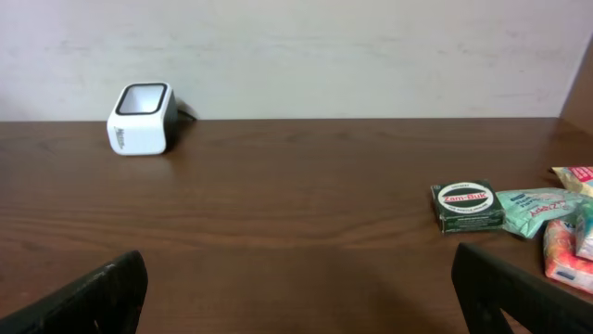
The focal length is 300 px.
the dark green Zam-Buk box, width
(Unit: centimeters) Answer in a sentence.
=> The dark green Zam-Buk box is roughly 7 centimeters across.
